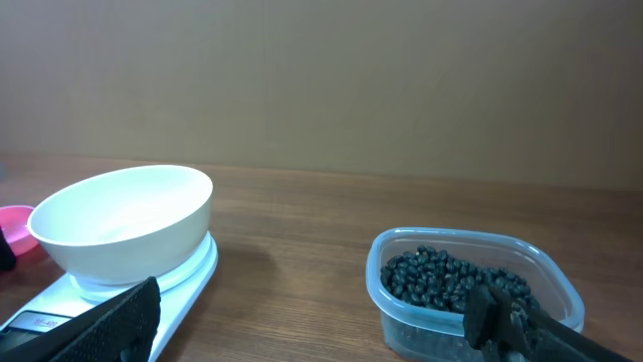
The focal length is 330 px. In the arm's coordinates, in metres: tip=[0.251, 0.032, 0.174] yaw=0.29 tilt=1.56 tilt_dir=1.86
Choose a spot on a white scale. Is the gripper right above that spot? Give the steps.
White scale: at (70, 297)
Spot straight below the gripper: below the picture
Error right in the picture ≈ -0.243 m
Error up in the picture ≈ 0.164 m
Picture right, in the arm's axes = (cos(yaw), sin(yaw)) = (cos(0.29), sin(0.29)) = (0.958, 0.286)
Picture up, in the arm's axes = (-sin(yaw), cos(yaw)) = (-0.286, 0.958)
Move = error right × picture right + error up × picture up = -0.243 × (0.958, 0.286) + 0.164 × (-0.286, 0.958) = (-0.280, 0.088) m
New position = tip + move = (0.251, 0.032) + (-0.280, 0.088) = (-0.029, 0.120) m
Distance to move = √((-0.280)² + 0.088²) = 0.294 m
Lined up (within 0.02 m)? 0.294 ≥ 0.02, so no
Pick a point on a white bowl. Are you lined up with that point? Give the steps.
White bowl: at (119, 226)
Spot straight below the gripper: below the picture
Error right in the picture ≈ -0.240 m
Error up in the picture ≈ 0.254 m
Picture right, in the arm's axes = (cos(yaw), sin(yaw)) = (cos(0.29), sin(0.29)) = (0.958, 0.286)
Picture up, in the arm's axes = (-sin(yaw), cos(yaw)) = (-0.286, 0.958)
Move = error right × picture right + error up × picture up = -0.240 × (0.958, 0.286) + 0.254 × (-0.286, 0.958) = (-0.303, 0.175) m
New position = tip + move = (0.251, 0.032) + (-0.303, 0.175) = (-0.052, 0.207) m
Distance to move = √((-0.303)² + 0.175²) = 0.350 m
Lined up (within 0.02 m)? 0.350 ≥ 0.02, so no
